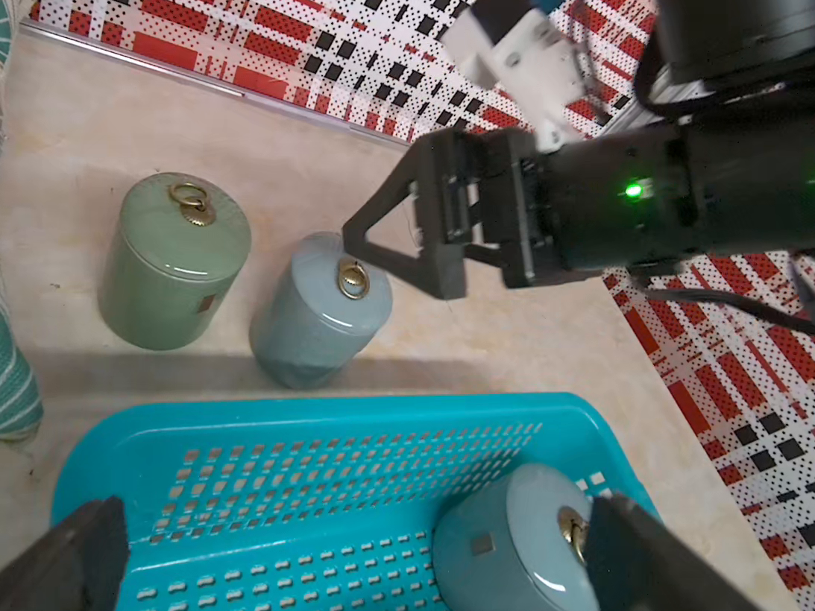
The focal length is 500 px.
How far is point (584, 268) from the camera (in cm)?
22.6
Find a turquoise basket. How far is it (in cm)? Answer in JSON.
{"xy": [288, 499], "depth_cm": 28.8}
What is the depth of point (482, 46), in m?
0.26
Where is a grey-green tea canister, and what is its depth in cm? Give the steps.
Location: (184, 232)
Edges: (155, 348), (198, 177)
Size in the image = sqrt((198 - 155)^2 + (348 - 177)^2) = 176 px
Real size: about 11.2 cm
Depth = focal length * real size / size in the image = 500 * 11.2 / 176 = 31.8 cm
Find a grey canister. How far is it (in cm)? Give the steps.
Location: (328, 310)
Edges: (278, 283), (359, 351)
Size in the image = sqrt((359 - 278)^2 + (351 - 283)^2) = 106 px
Real size: about 7.1 cm
Depth = focal length * real size / size in the image = 500 * 7.1 / 106 = 33.5 cm
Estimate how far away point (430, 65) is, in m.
0.68
